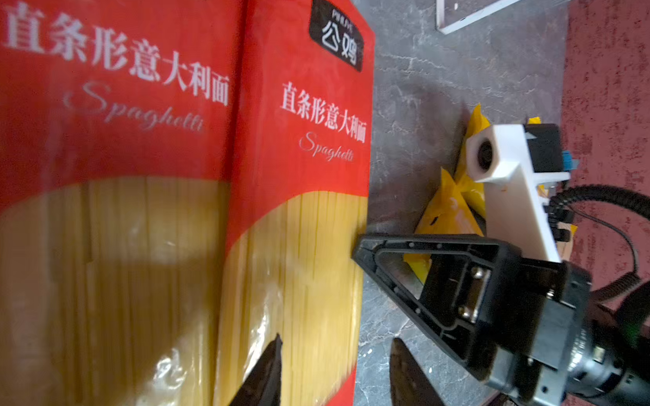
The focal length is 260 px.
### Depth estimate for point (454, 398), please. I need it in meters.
0.291 m

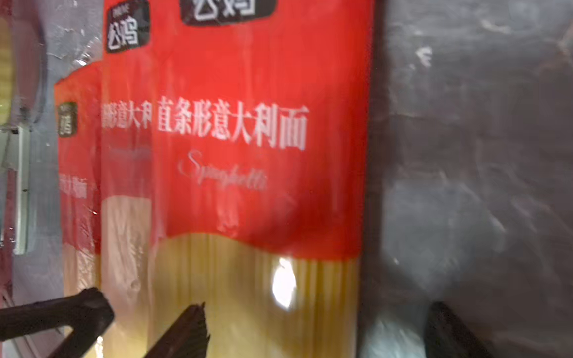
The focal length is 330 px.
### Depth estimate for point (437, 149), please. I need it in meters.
0.093 m

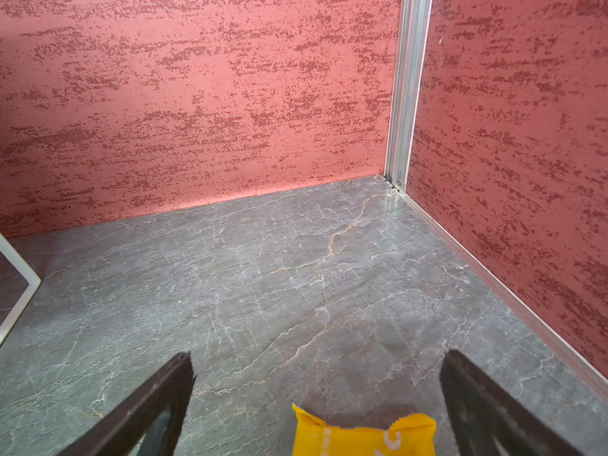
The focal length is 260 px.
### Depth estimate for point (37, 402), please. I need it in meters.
0.216 m

